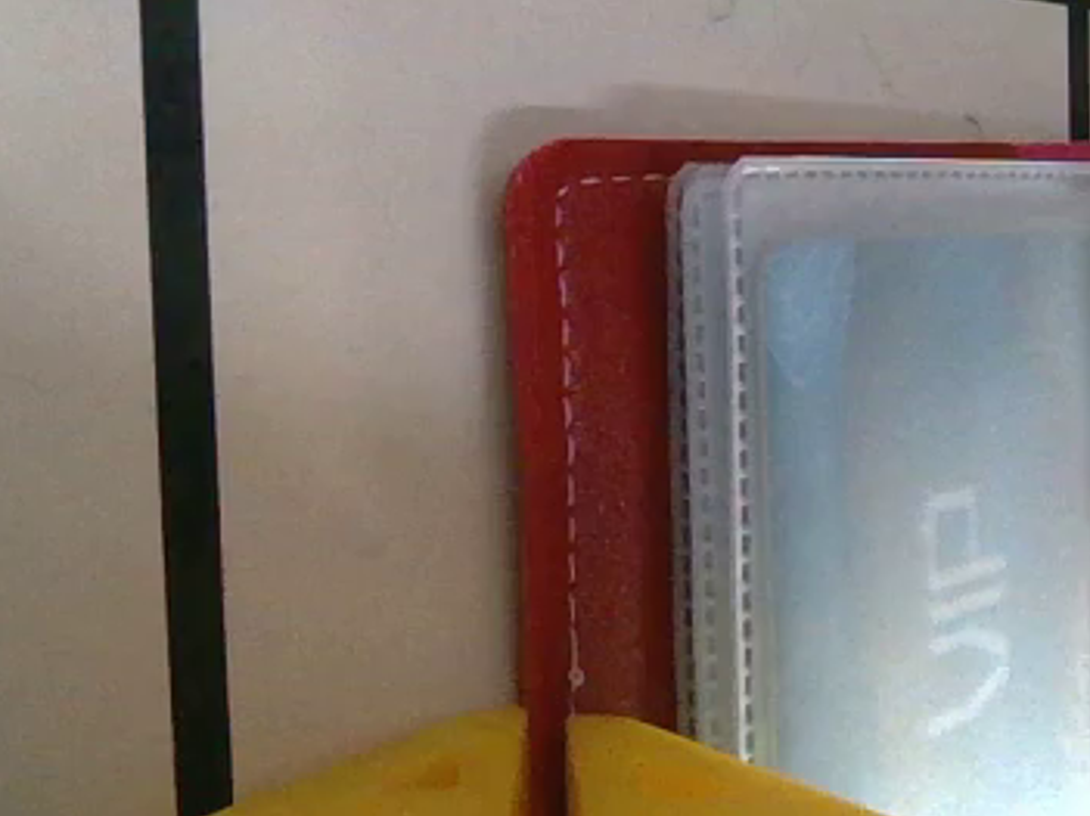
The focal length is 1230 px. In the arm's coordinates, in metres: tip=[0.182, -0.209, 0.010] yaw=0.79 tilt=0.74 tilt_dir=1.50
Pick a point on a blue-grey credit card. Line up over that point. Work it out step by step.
Blue-grey credit card: pixel (936, 420)
Going straight down, the gripper lands at: (523, 763)
Error right in the image ≈ 0.032 m
Error up in the image ≈ 0.026 m
Image right, in the arm's axes = (cos(yaw), sin(yaw)) = (cos(0.79), sin(0.79)) = (0.704, 0.710)
Image up, in the arm's axes = (-sin(yaw), cos(yaw)) = (-0.710, 0.704)
Move = error right × image right + error up × image up = 0.032 × (0.704, 0.710) + 0.026 × (-0.710, 0.704) = (0.004, 0.041) m
New position = tip + move = (0.182, -0.209) + (0.004, 0.041) = (0.186, -0.168) m
Length of the move = √(0.004² + 0.041²) = 0.041 m
Lined up to begin with (within 0.02 m)? 0.041 ≥ 0.02, so no
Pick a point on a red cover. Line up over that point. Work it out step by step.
Red cover: pixel (582, 209)
Going straight down, the gripper lands at: (523, 763)
Error right in the image ≈ 0.002 m
Error up in the image ≈ 0.043 m
Image right, in the arm's axes = (cos(yaw), sin(yaw)) = (cos(0.79), sin(0.79)) = (0.704, 0.710)
Image up, in the arm's axes = (-sin(yaw), cos(yaw)) = (-0.710, 0.704)
Move = error right × image right + error up × image up = 0.002 × (0.704, 0.710) + 0.043 × (-0.710, 0.704) = (-0.029, 0.032) m
New position = tip + move = (0.182, -0.209) + (-0.029, 0.032) = (0.153, -0.177) m
Length of the move = √((-0.029)² + 0.032²) = 0.043 m
Lined up to begin with (within 0.02 m)? 0.043 ≥ 0.02, so no
